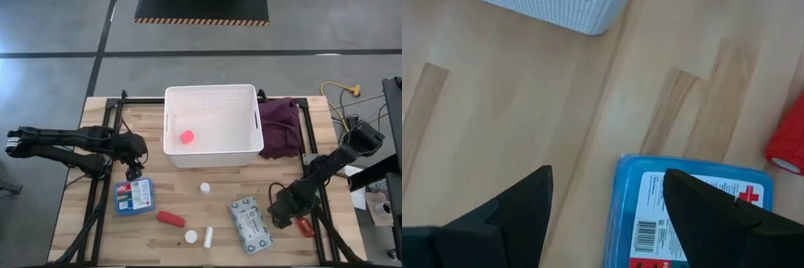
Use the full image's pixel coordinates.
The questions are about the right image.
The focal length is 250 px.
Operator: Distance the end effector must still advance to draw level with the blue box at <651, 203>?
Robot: Roughly 7.1 cm
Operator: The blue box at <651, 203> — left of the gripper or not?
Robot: No
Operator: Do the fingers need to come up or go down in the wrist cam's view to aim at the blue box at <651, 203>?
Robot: Down
